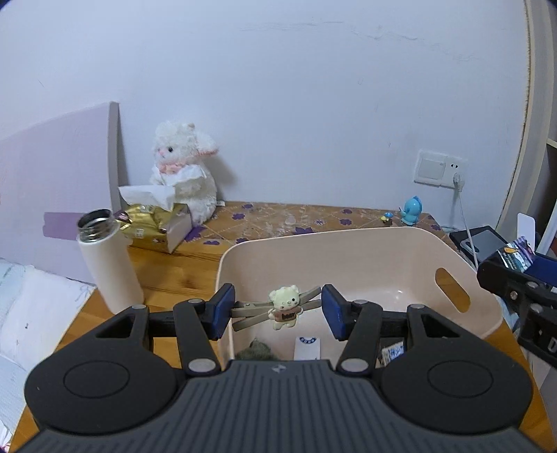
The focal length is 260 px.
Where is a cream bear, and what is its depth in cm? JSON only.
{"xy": [285, 299], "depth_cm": 13.5}
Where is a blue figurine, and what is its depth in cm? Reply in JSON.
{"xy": [410, 213], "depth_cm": 57.3}
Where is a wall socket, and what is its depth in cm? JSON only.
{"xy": [436, 169], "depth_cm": 58.6}
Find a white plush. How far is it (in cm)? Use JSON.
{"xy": [180, 147], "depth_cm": 49.6}
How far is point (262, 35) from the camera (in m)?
0.456
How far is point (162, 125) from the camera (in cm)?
49.0
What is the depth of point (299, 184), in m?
0.638
